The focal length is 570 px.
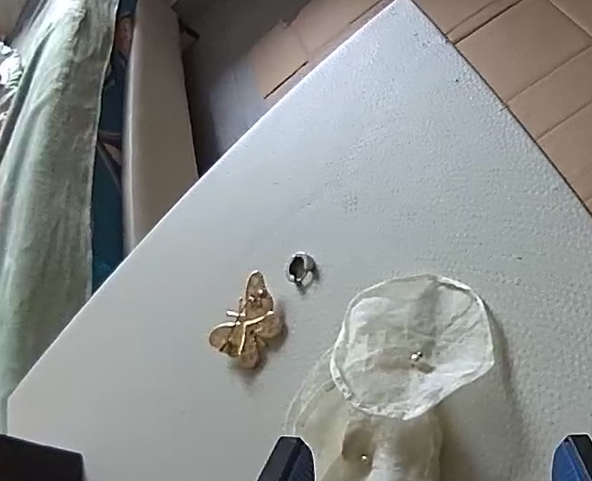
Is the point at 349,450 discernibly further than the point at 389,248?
No

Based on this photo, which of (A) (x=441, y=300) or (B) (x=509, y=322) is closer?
(B) (x=509, y=322)

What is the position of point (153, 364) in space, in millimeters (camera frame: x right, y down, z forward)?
(-79, 64, 295)

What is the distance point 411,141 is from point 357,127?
1.40 inches

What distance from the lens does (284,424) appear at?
21.5 centimetres

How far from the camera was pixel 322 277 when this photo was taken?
0.231 metres

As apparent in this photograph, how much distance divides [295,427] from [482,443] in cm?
7.5

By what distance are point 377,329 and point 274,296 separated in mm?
70

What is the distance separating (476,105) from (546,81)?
611 mm

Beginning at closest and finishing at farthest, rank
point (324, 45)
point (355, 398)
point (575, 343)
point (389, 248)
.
1. point (575, 343)
2. point (355, 398)
3. point (389, 248)
4. point (324, 45)

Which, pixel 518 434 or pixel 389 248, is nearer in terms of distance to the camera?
pixel 518 434

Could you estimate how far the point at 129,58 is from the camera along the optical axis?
1134 mm

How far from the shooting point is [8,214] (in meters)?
0.658

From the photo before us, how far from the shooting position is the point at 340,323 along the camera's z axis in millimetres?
214

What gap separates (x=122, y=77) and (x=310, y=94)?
0.901 m

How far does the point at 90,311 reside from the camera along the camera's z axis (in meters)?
0.374

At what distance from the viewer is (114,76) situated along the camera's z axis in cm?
104.4

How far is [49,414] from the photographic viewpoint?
371 millimetres

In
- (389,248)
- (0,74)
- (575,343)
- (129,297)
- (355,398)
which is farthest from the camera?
(0,74)

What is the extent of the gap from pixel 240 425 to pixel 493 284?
12.4cm

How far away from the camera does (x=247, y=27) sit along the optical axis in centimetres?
142.1

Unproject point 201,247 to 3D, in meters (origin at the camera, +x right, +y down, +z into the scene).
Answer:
(-0.051, 0.003, 0.303)

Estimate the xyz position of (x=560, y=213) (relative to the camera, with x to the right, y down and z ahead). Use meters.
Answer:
(0.083, -0.010, 0.166)
